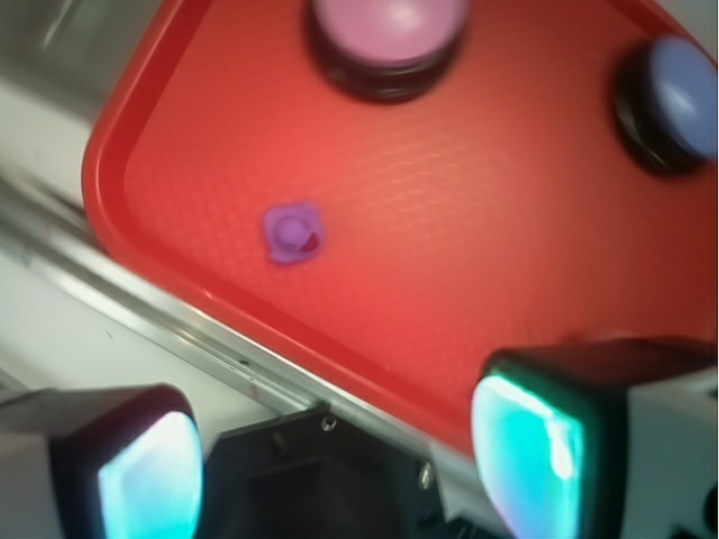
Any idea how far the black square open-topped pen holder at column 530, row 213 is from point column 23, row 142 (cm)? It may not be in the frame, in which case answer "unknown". unknown
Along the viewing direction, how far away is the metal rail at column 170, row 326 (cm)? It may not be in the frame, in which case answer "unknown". 21.0 centimetres
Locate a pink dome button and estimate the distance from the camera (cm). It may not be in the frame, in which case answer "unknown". column 388, row 34, 19.1 centimetres
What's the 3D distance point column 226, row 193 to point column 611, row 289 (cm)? 24.3 centimetres
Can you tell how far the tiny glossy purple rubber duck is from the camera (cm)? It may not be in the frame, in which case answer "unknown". 20.9 centimetres
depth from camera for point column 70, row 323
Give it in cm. 21.1 centimetres
